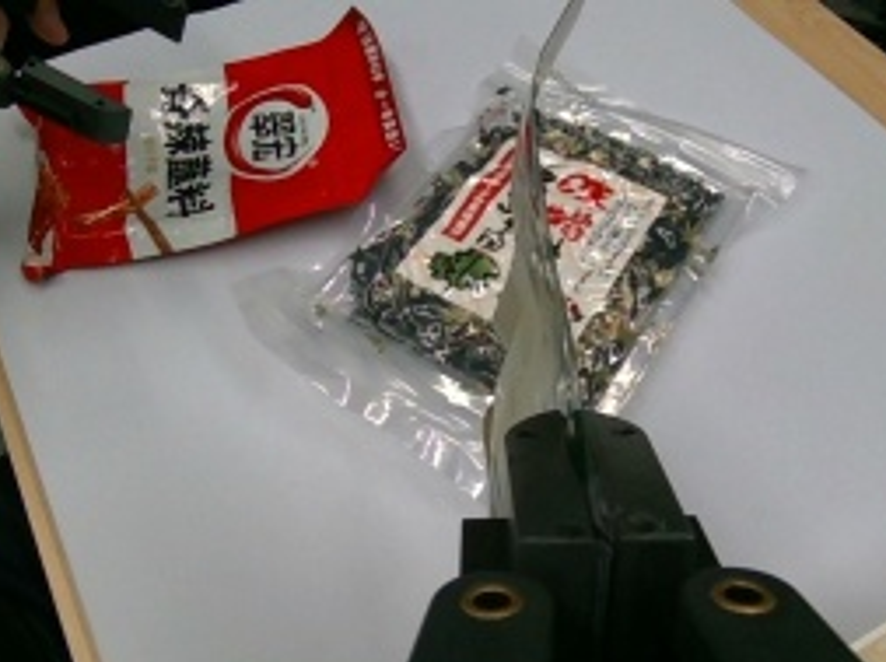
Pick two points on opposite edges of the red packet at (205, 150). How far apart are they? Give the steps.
Real size ≈ 20.6 cm
Edge pixels: (38, 200), (394, 95)
Size in pixels = √((394 − 38)² + (200 − 95)²) = 371 px
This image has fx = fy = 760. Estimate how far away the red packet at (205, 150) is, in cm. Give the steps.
Distance from the camera = focal length × real size ÷ size in pixels = 760 × 20.6 ÷ 371 = 42.2 cm
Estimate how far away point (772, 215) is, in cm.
42.7
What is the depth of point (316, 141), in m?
0.436
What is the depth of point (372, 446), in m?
0.362
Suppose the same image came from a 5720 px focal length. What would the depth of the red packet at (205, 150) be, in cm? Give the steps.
Distance from the camera = focal length × real size ÷ size in pixels = 5720 × 20.6 ÷ 371 = 317.6 cm
